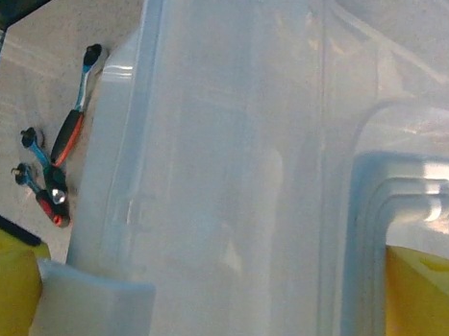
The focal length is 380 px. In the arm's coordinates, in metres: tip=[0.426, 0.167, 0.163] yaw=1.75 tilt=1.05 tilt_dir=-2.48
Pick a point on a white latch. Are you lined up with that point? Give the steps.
White latch: pixel (91, 319)
Where the gripper would land if it went straight down: (381, 284)
Offset right in the image ≈ -0.016 m
Offset up in the image ≈ -0.010 m
Image right, in the arm's axes = (cos(yaw), sin(yaw)) = (cos(1.75), sin(1.75)) = (-0.178, 0.984)
Image up, in the arm's axes = (-sin(yaw), cos(yaw)) = (-0.984, -0.178)
Move = offset right × image right + offset up × image up = -0.016 × (-0.178, 0.984) + (-0.010) × (-0.984, -0.178) = (0.013, -0.014) m
Goal = tip + move = (0.426, 0.167) + (0.013, -0.014) = (0.439, 0.153) m
Distance to move = √(0.013² + (-0.014)²) = 0.019 m
Lined up (within 0.02 m)? 0.019 < 0.02, so yes
